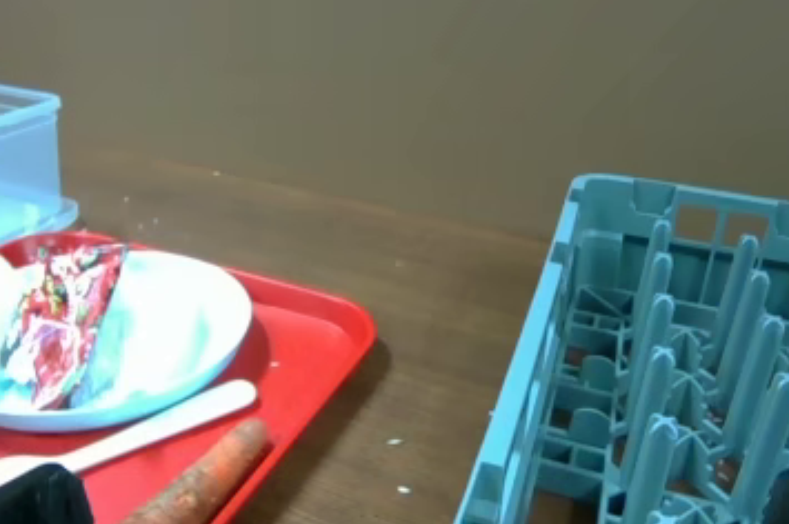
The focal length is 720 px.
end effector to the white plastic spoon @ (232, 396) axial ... 0.257m
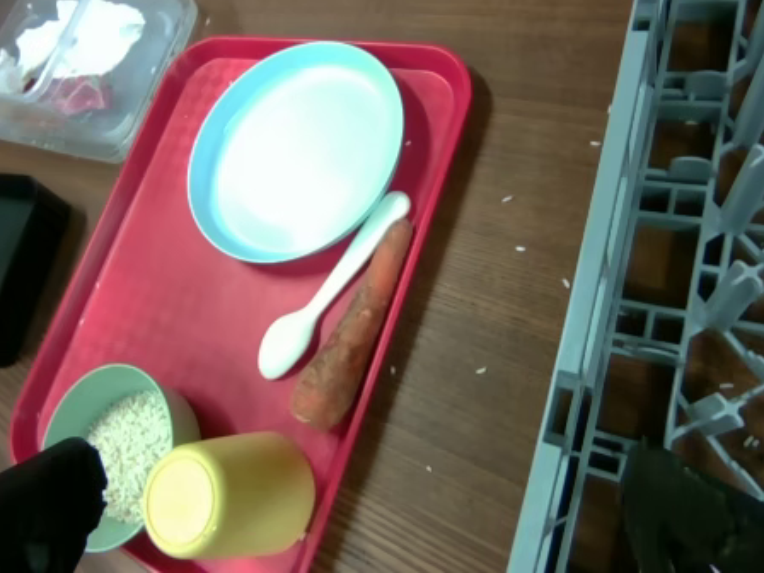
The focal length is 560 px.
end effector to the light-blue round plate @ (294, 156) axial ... 0.361m
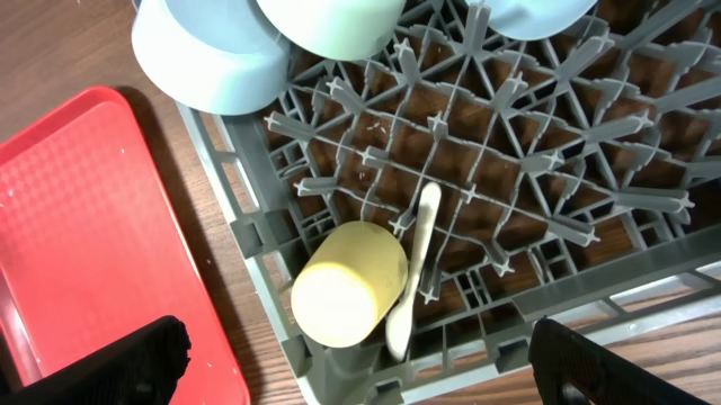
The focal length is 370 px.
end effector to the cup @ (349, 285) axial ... 0.109m
